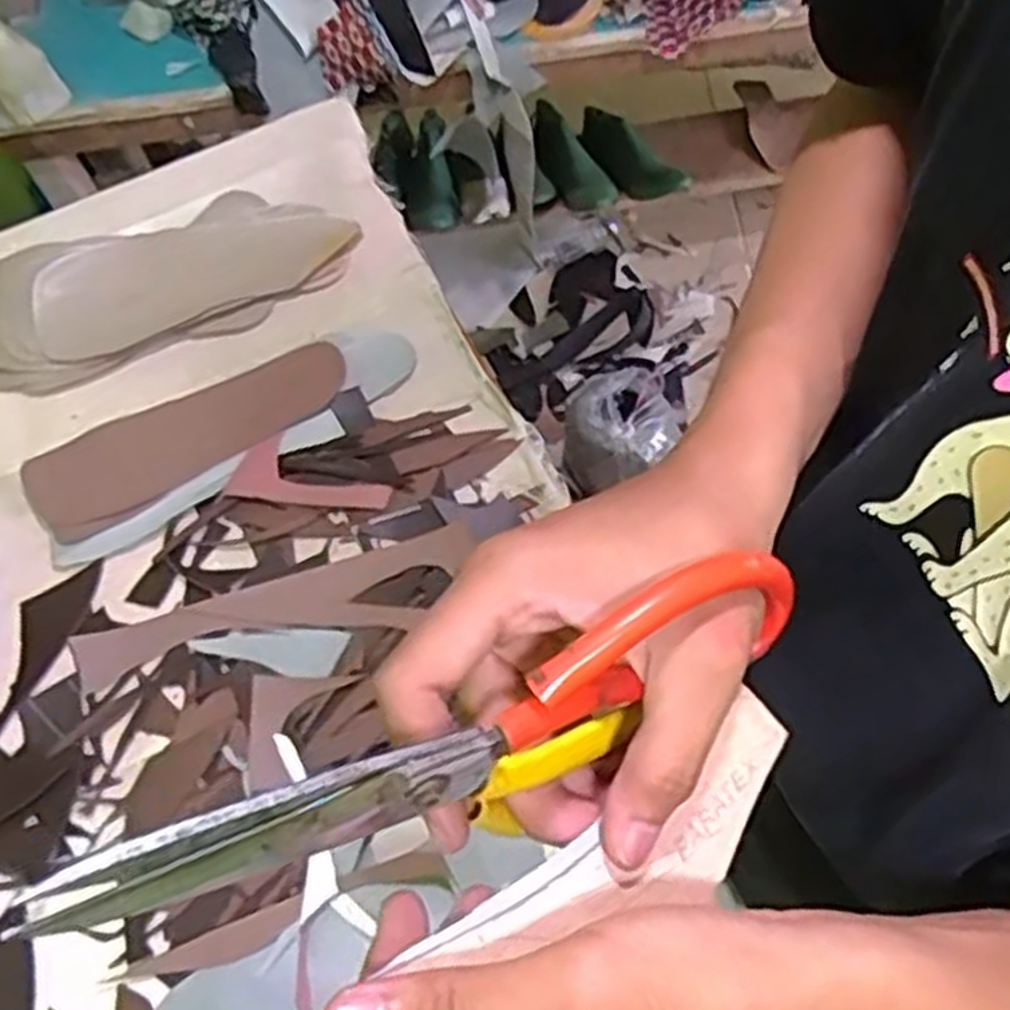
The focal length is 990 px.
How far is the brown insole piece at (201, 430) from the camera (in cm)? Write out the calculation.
Endpoints: (30, 509), (345, 361)
Real size ≈ 26.9 cm
Apparent size = √((345 − 30)² + (509 − 361)²) = 348 px
Distance = focal length × real size ÷ apparent size = 990 × 26.9 ÷ 348 = 76.5 cm
